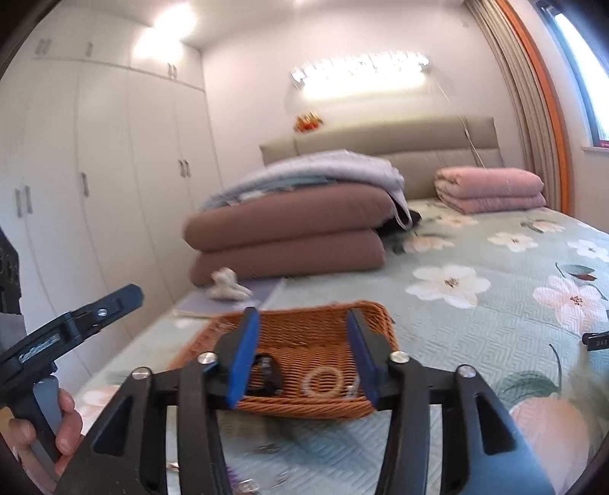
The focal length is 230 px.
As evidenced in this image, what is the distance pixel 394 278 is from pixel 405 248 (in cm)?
21.5

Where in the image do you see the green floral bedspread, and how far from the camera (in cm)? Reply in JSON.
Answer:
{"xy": [476, 324], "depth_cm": 29.3}

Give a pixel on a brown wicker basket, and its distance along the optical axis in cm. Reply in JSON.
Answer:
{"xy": [305, 331], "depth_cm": 35.3}

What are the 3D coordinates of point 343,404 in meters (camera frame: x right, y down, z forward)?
(0.036, 0.135, 0.176)

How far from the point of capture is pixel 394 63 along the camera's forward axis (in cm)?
126.0

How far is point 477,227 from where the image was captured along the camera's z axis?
2.391ft

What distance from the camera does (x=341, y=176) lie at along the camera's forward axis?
63.5 centimetres

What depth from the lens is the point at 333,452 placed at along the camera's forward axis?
0.572 feet

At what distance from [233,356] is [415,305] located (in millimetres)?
402

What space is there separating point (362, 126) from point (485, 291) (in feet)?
4.806

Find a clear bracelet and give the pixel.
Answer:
(324,381)

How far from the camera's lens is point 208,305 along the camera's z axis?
0.559 metres

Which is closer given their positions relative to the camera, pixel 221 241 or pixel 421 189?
pixel 221 241

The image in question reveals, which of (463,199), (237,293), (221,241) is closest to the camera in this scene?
(237,293)

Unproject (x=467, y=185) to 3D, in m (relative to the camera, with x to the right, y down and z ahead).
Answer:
(0.794, -0.332, 0.895)

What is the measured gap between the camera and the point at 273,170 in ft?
2.499

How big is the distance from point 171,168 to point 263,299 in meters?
1.413

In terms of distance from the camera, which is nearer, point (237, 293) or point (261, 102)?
point (237, 293)

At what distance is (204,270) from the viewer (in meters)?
0.685

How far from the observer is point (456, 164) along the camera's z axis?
4.311ft

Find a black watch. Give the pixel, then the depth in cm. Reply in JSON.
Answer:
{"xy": [268, 375], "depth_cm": 24.1}
